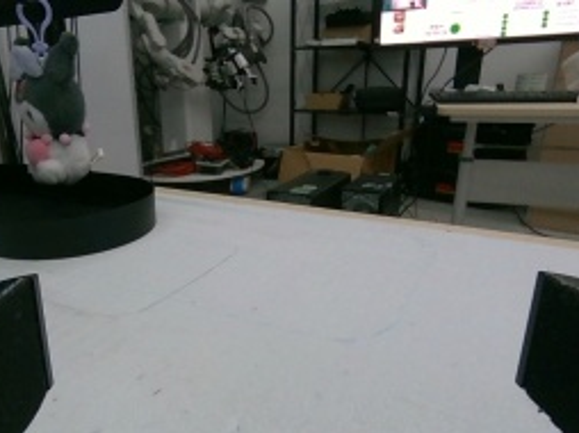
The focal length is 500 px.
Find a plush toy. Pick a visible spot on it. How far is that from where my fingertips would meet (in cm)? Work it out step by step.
Where the fingertips would meet: pixel (269, 301), depth ≈ 11.2 cm
Plush toy: pixel (51, 101), depth ≈ 43.0 cm
Ahead = object depth - fingertip depth = 43.0 - 11.2 = 31.8 cm
Right of the fingertips ≈ -16.5 cm
Down from the fingertips ≈ -15.6 cm
Distance = sqrt(ahead^2 + right^2 + down^2) = sqrt(31.8^2 + (-16.5)^2 + (-15.6)^2) = 39.1 cm
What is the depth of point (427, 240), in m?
0.378
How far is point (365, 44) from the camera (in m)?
2.730
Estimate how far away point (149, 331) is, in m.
0.268
